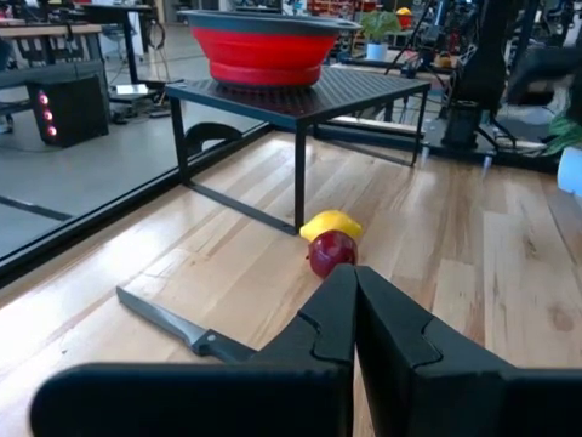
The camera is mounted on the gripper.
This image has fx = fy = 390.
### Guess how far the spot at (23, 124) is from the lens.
376.6 cm

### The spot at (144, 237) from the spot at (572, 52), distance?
43.6 cm

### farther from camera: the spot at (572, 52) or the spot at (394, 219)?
the spot at (394, 219)

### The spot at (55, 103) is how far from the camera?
311.1 cm

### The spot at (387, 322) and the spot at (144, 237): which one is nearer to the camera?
the spot at (387, 322)

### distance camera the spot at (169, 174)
56.9 cm

